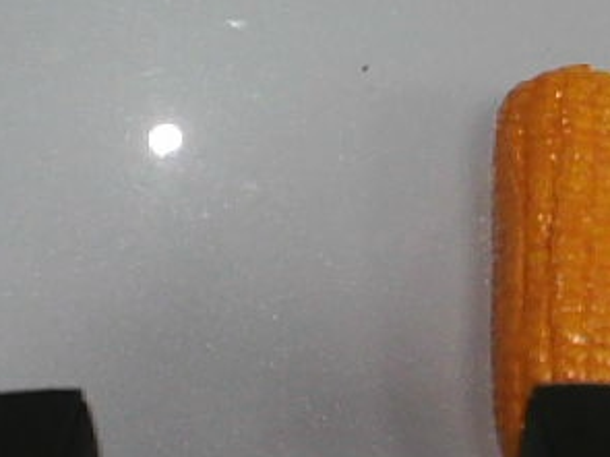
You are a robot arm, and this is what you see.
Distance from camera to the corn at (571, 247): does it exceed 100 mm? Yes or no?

yes

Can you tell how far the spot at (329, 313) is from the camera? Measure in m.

About 0.323 m from the camera.

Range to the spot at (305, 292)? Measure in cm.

It's roughly 32.6 cm from the lens.

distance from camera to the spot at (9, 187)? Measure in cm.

Approximately 34.9 cm.

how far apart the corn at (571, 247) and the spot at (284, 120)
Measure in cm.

About 11.6 cm.

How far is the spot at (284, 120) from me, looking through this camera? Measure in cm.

Around 35.3 cm.

